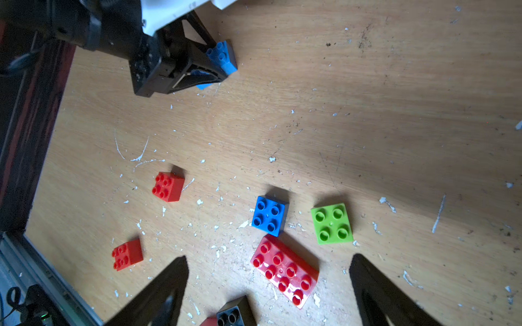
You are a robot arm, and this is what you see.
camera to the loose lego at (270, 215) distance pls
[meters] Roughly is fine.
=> 0.19
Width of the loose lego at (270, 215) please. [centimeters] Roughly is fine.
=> 3
